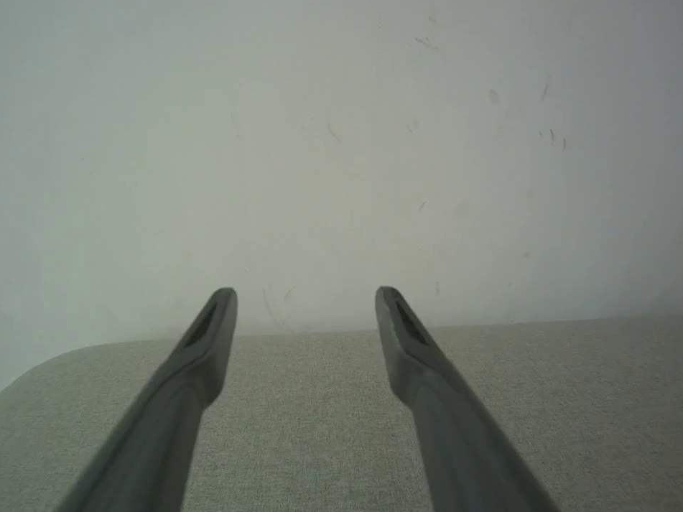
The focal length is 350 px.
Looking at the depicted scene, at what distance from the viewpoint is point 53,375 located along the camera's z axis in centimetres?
38.8

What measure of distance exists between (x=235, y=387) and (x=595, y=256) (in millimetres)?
516

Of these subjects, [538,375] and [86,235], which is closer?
[538,375]

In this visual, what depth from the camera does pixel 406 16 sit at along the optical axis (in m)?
0.395

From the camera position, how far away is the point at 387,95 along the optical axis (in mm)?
425

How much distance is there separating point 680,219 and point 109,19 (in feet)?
2.596

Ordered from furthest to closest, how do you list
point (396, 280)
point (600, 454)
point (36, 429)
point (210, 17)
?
1. point (396, 280)
2. point (210, 17)
3. point (36, 429)
4. point (600, 454)

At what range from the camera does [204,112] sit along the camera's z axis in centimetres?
42.3

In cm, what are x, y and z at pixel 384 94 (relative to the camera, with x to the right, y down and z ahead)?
(5.1, -19.6, 42.5)

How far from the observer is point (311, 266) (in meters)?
0.513

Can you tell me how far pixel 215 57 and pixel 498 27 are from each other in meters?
0.331

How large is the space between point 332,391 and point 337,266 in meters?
0.219

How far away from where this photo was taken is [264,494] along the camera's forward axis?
22.7cm

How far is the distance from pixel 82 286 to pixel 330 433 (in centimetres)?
46.3

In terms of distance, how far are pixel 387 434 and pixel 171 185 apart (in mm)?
396

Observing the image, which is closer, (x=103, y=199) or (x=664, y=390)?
(x=664, y=390)

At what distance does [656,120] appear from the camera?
0.448 m

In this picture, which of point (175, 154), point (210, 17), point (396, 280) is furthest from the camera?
point (396, 280)

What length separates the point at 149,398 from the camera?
68mm

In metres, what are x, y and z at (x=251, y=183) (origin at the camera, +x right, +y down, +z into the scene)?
(-0.122, -0.097, 0.461)

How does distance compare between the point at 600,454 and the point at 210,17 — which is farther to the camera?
the point at 210,17

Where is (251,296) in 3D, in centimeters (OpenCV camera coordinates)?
(-13.8, 6.1, 53.0)

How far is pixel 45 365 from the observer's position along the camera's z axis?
41.2 cm
